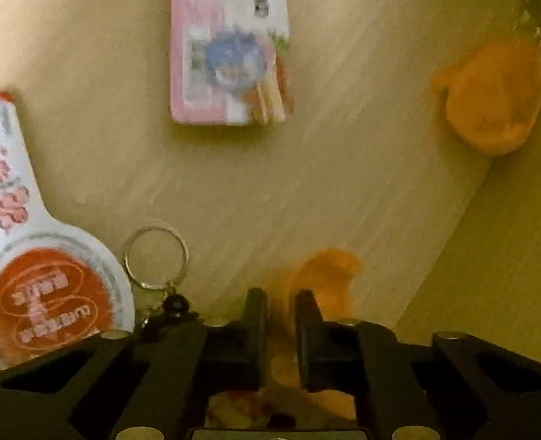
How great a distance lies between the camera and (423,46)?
20.3cm

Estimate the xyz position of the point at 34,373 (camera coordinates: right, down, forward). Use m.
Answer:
(-0.044, 0.030, 0.077)

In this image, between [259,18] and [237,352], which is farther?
[259,18]

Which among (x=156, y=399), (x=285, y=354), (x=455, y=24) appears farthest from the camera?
(x=455, y=24)

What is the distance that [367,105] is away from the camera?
195 mm

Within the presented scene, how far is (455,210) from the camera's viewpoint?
0.20m

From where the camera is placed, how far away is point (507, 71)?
0.653 feet

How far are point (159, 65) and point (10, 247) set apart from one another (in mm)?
91

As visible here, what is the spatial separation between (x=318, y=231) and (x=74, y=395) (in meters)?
0.13

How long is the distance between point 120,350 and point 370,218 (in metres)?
0.13

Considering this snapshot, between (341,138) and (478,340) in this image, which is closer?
(478,340)

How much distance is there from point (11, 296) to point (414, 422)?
0.14 metres

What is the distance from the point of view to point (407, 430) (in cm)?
6.2

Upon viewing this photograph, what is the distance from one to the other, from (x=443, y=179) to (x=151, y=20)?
146 mm

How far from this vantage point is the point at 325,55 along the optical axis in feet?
0.63

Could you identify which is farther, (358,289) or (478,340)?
(358,289)

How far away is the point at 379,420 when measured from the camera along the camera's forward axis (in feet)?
0.21

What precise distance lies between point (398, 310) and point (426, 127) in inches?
3.27

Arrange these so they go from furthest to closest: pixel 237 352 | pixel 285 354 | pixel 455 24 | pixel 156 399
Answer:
pixel 455 24, pixel 285 354, pixel 237 352, pixel 156 399

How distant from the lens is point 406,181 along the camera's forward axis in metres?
0.20

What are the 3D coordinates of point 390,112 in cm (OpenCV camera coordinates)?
(5.3, -4.7, 19.7)

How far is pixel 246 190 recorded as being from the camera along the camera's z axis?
0.593ft

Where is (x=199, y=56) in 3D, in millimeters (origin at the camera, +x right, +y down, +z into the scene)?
(-26, -60, 162)
